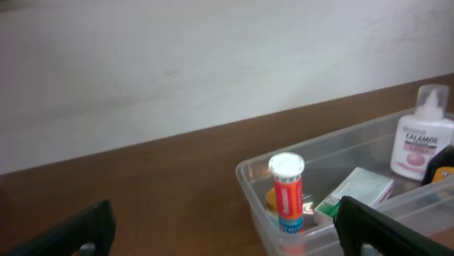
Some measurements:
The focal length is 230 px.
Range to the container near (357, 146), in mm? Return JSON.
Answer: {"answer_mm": 349}
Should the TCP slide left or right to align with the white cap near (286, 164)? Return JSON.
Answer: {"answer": "right"}
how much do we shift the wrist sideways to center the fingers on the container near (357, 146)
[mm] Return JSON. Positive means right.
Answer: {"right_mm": 198}
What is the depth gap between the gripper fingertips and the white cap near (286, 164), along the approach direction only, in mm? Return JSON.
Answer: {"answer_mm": 120}
